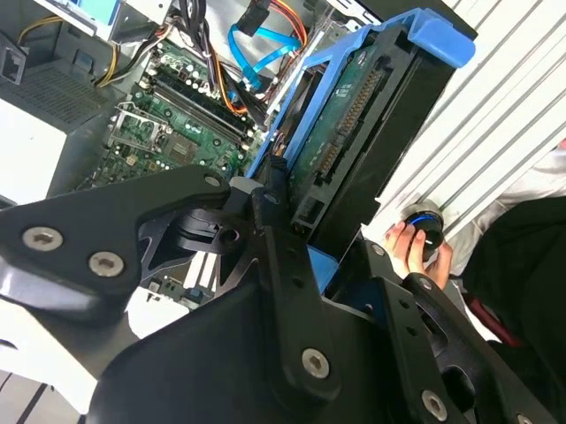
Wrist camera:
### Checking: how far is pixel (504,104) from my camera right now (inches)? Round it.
19

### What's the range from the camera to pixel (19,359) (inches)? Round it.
3

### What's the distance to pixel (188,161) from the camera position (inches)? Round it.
20

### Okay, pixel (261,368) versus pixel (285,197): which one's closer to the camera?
pixel (261,368)

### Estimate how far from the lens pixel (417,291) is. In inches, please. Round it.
5

